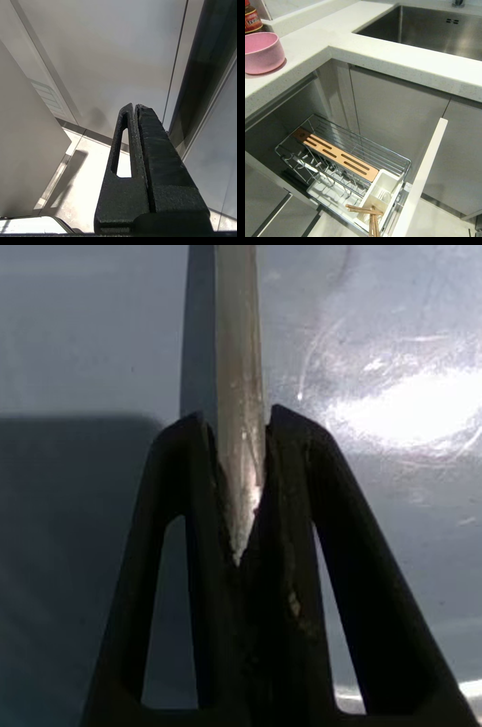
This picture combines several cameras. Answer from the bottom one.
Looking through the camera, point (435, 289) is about 18.0 centimetres away.
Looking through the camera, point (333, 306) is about 17.9 centimetres away.
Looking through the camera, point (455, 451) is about 17.9 centimetres away.
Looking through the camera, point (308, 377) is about 17.8 centimetres away.
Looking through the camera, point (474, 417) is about 18.0 centimetres away.
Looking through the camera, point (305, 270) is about 17.8 centimetres away.
